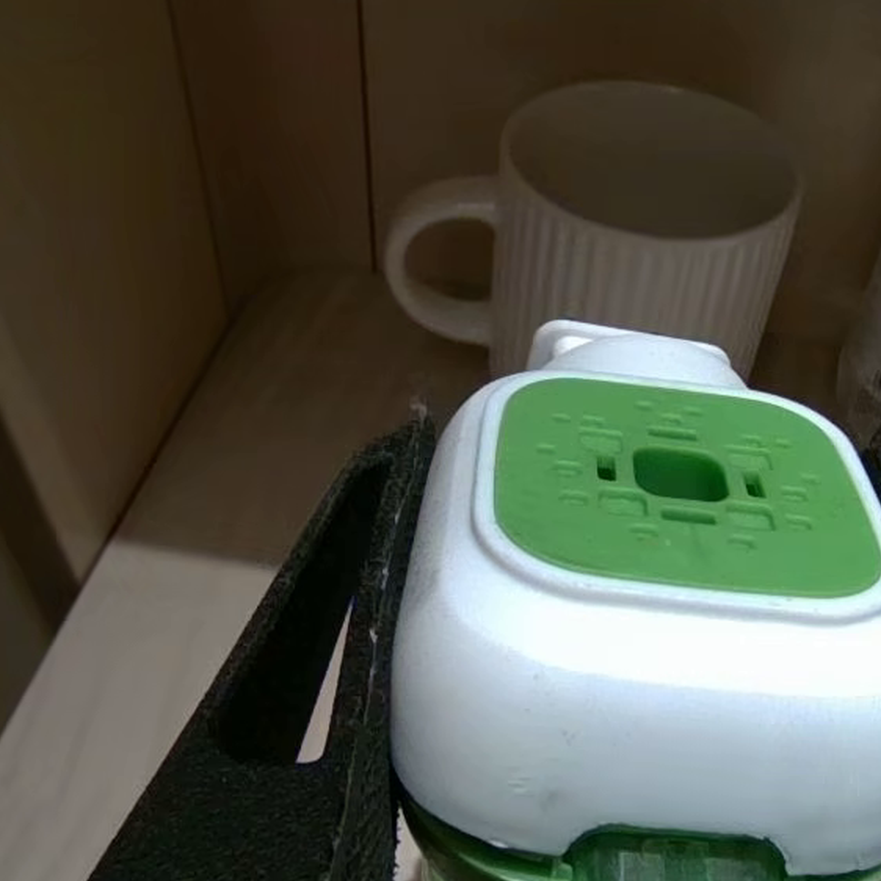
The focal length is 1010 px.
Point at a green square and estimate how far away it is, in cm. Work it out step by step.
Location: (665, 485)
Endpoints: (495, 465), (866, 509)
Span in the image = sqrt((866 - 495)^2 + (509 - 465)^2) = 374 px
Real span: about 3.5 cm
Distance from the camera = focal length * real span / span in the image = 1010 * 3.5 / 374 = 9.5 cm
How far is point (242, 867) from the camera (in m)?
0.072
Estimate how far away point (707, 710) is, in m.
0.078
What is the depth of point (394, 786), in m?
0.089
